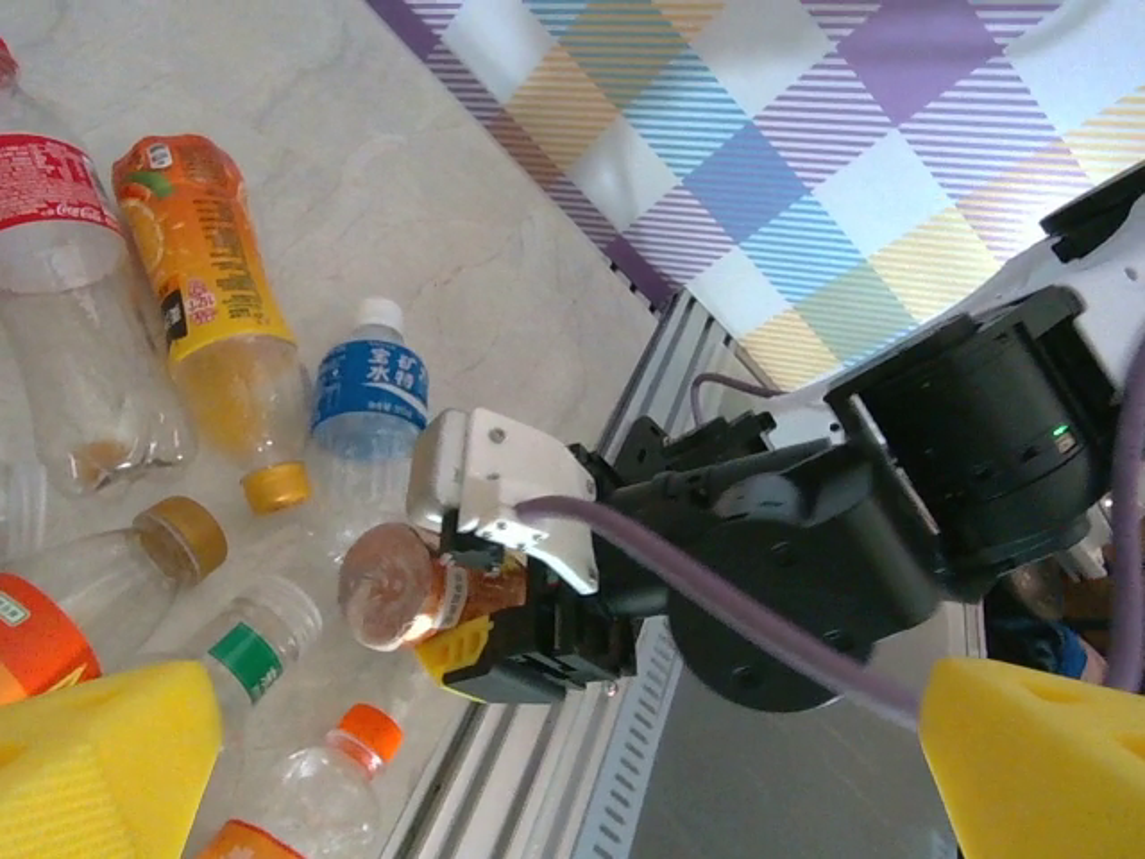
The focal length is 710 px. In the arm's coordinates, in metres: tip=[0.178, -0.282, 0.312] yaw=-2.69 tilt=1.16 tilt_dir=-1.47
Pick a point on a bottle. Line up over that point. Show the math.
Bottle: pixel (398, 584)
Going straight down, the gripper lands at: (123, 832)
Offset right in the picture ≈ 0.063 m
Offset up in the picture ≈ 0.092 m
Picture right, in the arm's axes = (cos(yaw), sin(yaw)) = (cos(-2.69), sin(-2.69)) = (-0.900, -0.436)
Picture up, in the arm's axes = (-sin(yaw), cos(yaw)) = (0.436, -0.900)
Move = offset right × picture right + offset up × picture up = 0.063 × (-0.900, -0.436) + 0.092 × (0.436, -0.900) = (-0.017, -0.110) m
Goal = tip + move = (0.178, -0.282) + (-0.017, -0.110) = (0.161, -0.392) m
Distance to move = √((-0.017)² + (-0.110)²) = 0.111 m
Lined up already (within 0.02 m)? 0.111 ≥ 0.02, so no
